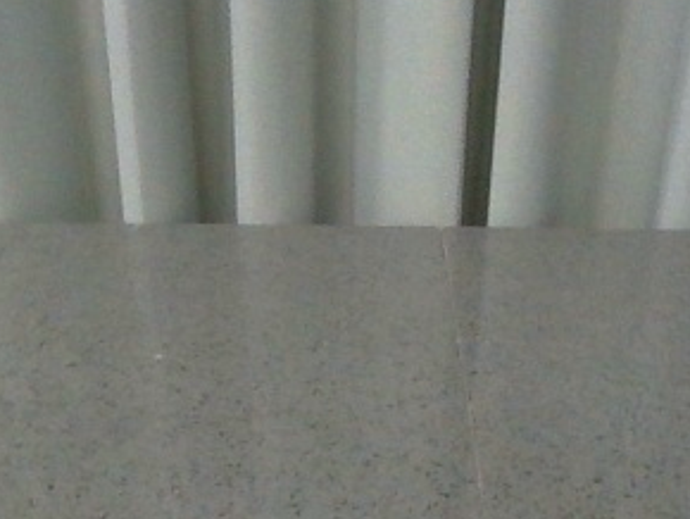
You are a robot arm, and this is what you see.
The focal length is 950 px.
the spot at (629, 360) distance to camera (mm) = 494
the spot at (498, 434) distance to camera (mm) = 424
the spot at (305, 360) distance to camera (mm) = 485
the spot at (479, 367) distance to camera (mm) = 481
